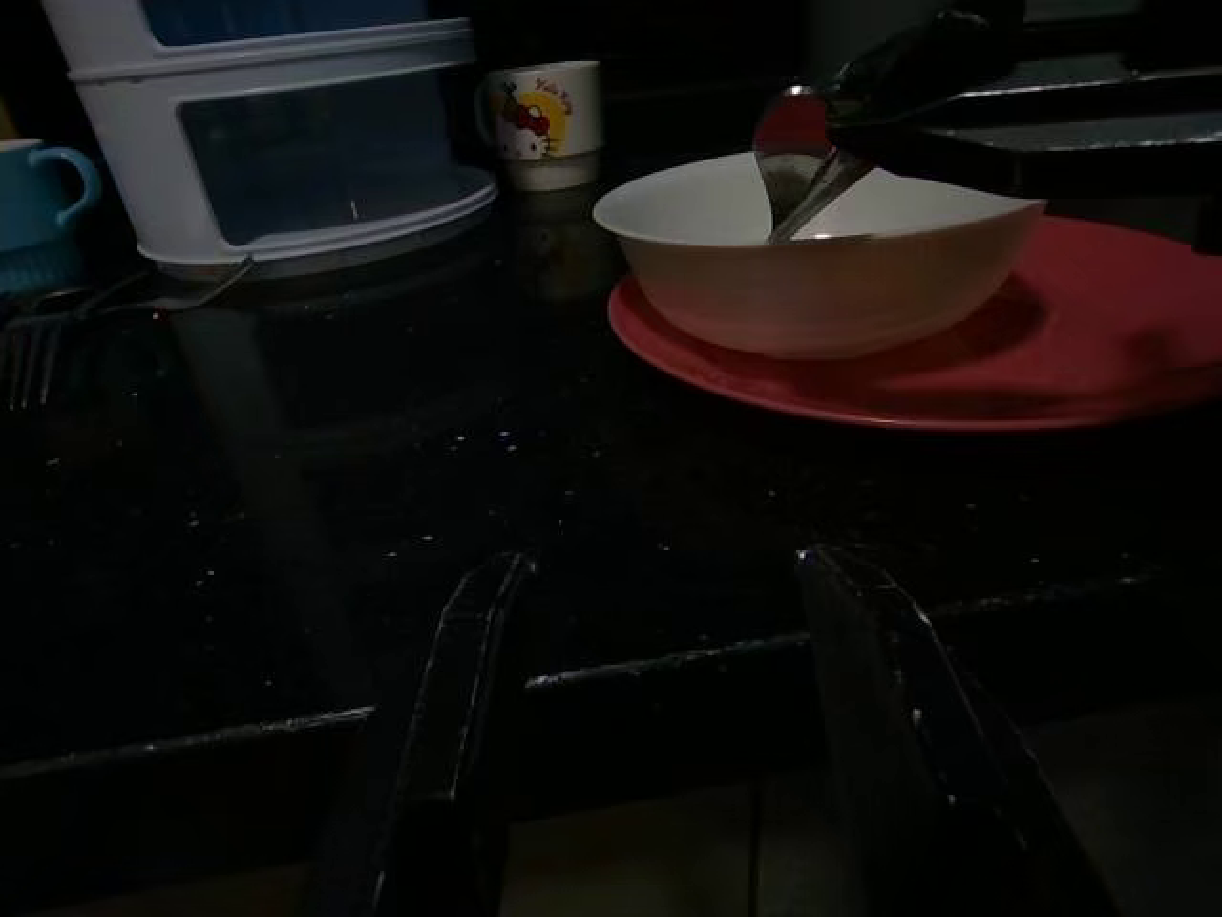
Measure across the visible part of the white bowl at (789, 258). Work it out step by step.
Real span ≈ 11.5 cm
Opposite edges: (618, 236), (998, 285)
Apparent span = √((998 - 618)² + (285 - 236)²) = 383 px
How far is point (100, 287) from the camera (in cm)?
44.7
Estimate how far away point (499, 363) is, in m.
0.31
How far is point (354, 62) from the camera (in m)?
0.41
